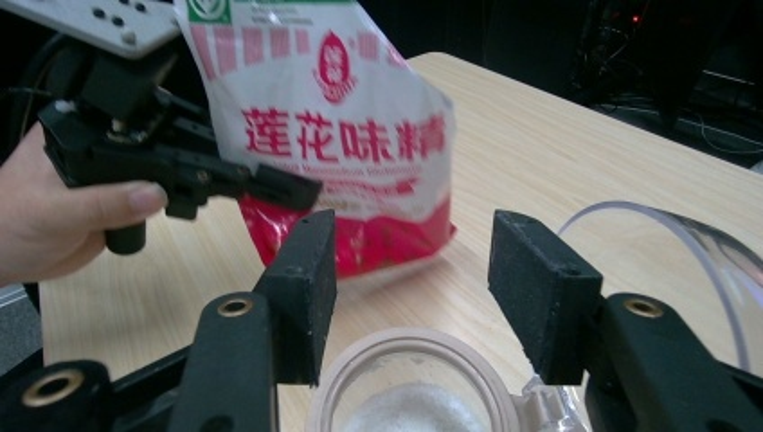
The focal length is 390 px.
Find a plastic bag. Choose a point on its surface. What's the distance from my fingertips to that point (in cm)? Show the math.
Where the fingertips would meet: at (411, 238), depth: about 11.2 cm
Plastic bag: at (326, 112), depth: about 21.7 cm
Forward = object depth - fingertip depth = 21.7 - 11.2 = 10.5 cm
Right of the fingertips: about -3.9 cm
Down from the fingertips: about -6.4 cm
Distance = sqrt(forward^2 + right^2 + down^2) = sqrt(10.5^2 + (-3.9)^2 + (-6.4)^2) = 12.9 cm
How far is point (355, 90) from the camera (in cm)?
21.4
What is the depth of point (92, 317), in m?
0.30
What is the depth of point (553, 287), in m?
0.07
